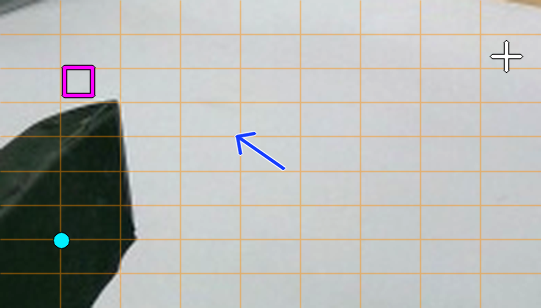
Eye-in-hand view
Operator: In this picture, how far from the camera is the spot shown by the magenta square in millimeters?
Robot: That's 340 mm.
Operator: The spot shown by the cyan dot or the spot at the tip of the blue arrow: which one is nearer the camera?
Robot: I'd say the spot shown by the cyan dot.
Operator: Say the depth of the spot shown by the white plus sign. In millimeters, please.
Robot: I'd estimate 337 mm.
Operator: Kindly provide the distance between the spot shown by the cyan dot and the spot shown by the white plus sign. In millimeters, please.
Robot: That's roughly 314 mm.
